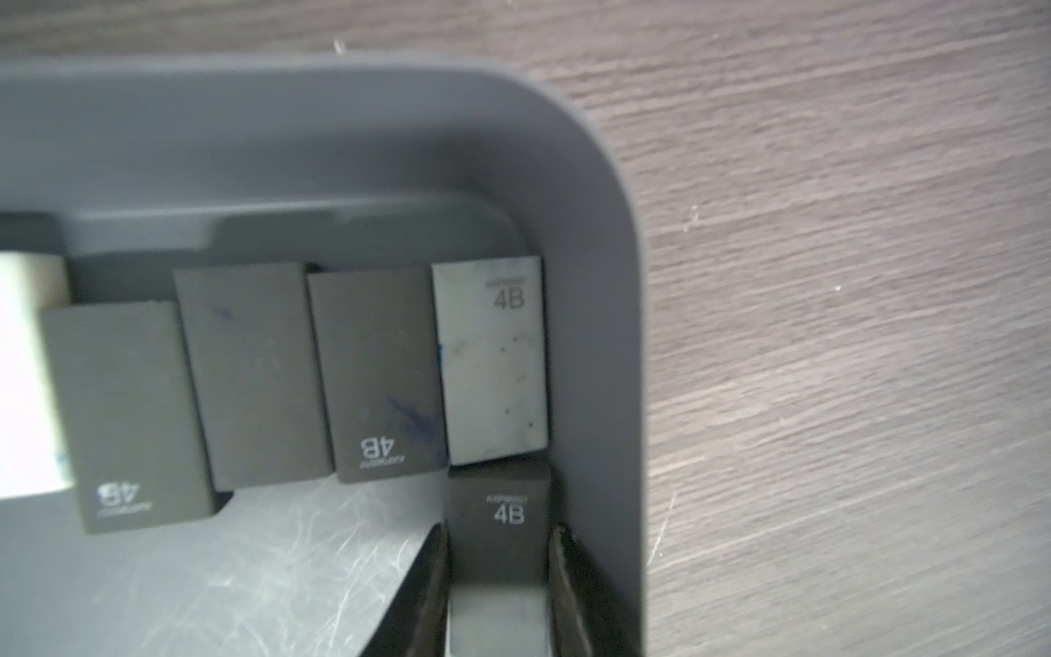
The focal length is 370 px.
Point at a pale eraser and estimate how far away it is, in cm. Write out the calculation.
Position in the image: (491, 352)
Endpoints: (441, 365), (545, 356)
Size in pixels = sqrt((545 - 441)^2 + (365 - 356)^2) = 104 px
Real size ≈ 2.4 cm
Distance from the camera = focal length * real size / size in pixels = 370 * 2.4 / 104 = 8.5 cm
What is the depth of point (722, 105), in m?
0.095
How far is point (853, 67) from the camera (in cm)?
9.8
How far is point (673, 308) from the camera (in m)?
0.103
